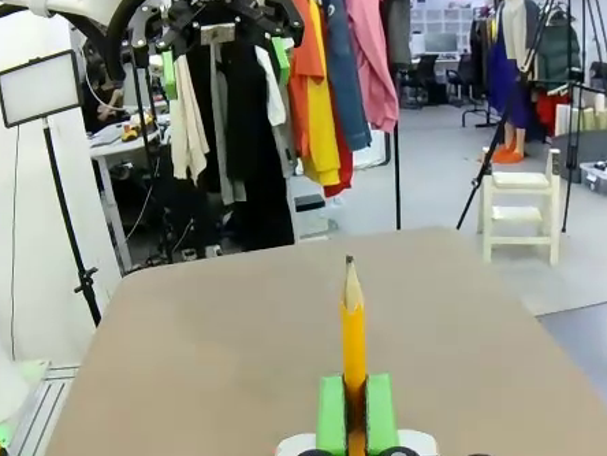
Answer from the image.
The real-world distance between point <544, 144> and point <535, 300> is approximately 302.3 cm.
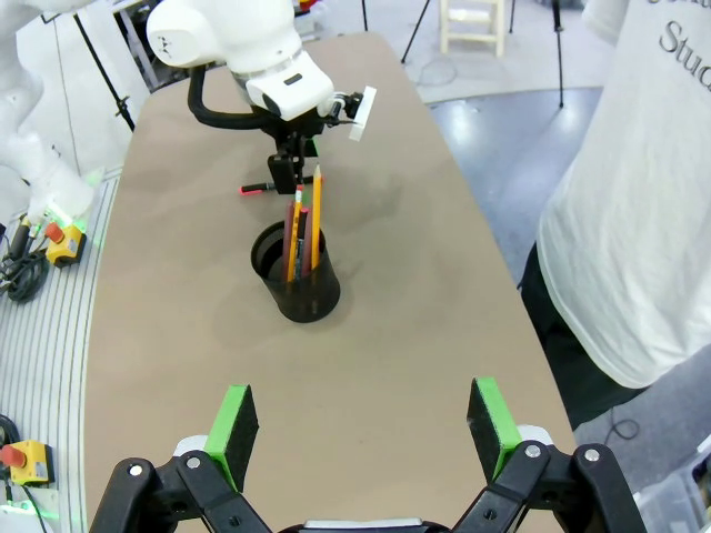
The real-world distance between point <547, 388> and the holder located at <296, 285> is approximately 29.8 cm.
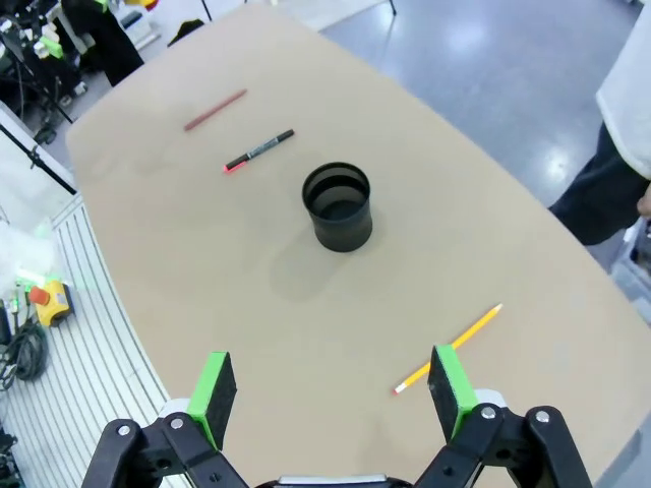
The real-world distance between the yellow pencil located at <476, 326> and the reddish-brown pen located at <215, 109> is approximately 58.5 cm.
